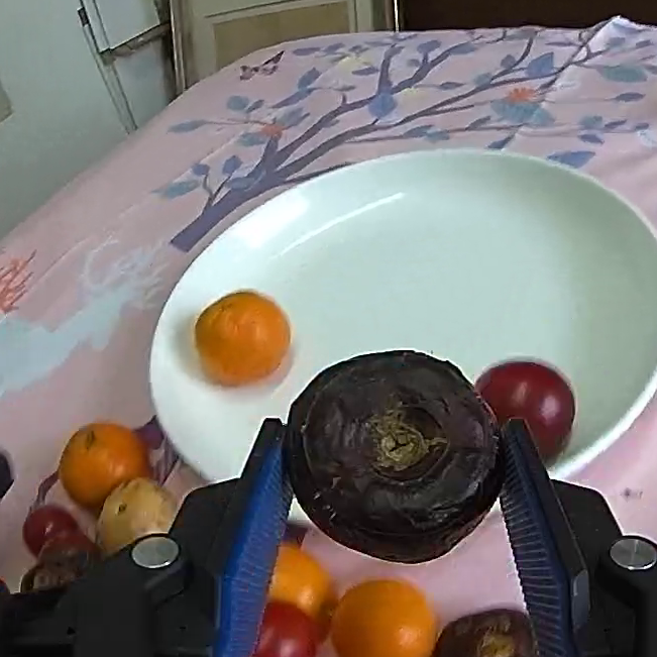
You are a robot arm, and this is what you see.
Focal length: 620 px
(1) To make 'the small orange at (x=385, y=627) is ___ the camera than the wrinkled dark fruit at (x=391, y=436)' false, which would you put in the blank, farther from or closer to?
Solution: closer to
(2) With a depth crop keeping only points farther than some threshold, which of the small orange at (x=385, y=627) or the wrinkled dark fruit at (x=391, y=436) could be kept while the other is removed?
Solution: the small orange
